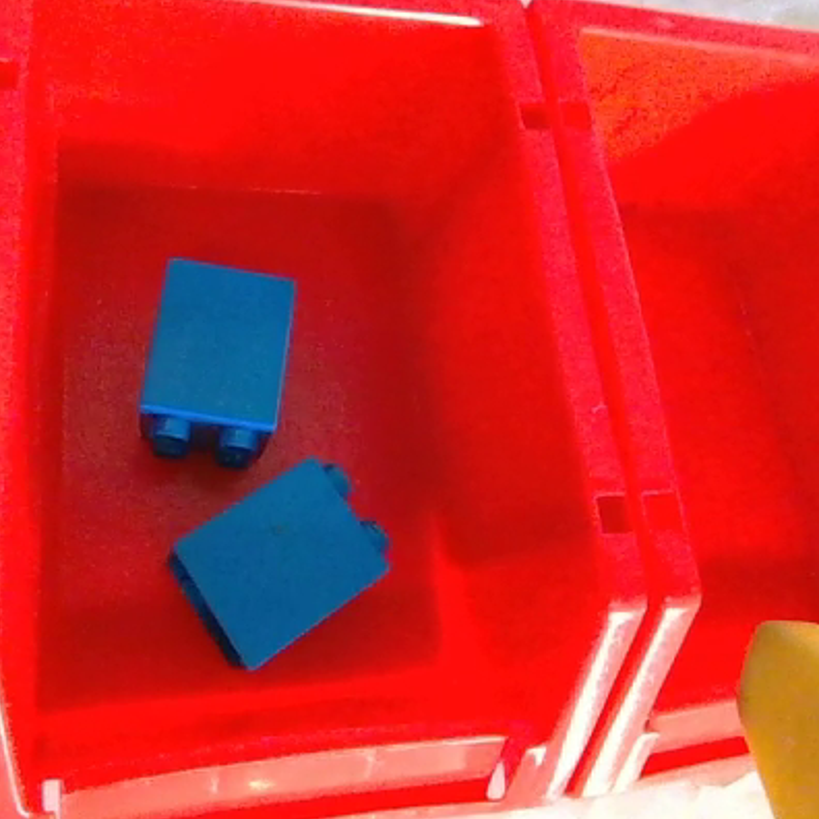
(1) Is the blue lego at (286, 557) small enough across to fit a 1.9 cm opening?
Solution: nope
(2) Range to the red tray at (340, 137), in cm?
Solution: 22.3 cm, roughly.
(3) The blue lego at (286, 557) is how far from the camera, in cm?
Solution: It's about 18.1 cm away.
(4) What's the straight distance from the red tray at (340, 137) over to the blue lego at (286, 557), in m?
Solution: Roughly 0.114 m.
